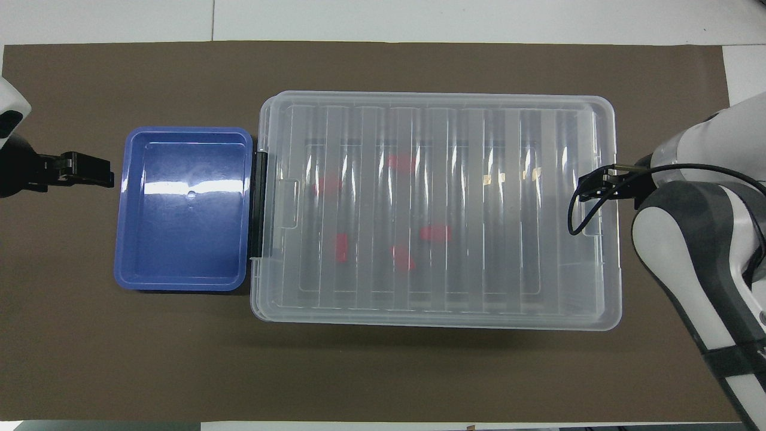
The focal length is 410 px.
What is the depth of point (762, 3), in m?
0.90
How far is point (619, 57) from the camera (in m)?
0.89
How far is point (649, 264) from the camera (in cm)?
39.7
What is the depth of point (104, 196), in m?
0.86
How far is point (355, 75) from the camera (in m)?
0.89
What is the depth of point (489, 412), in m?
0.81
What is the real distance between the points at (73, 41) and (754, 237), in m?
1.22
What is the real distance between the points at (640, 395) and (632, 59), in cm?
70.4
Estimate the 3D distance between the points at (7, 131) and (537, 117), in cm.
70.3
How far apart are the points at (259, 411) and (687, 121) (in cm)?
108.0
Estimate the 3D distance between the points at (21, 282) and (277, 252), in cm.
59.5
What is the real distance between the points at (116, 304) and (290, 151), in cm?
50.2
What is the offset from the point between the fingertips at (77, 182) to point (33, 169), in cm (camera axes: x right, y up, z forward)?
3.8, 0.5, -11.5
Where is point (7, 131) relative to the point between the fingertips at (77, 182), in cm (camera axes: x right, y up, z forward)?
6.1, 3.4, -17.1
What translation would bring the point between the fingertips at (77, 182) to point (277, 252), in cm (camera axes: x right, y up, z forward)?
24.3, -10.7, 11.9
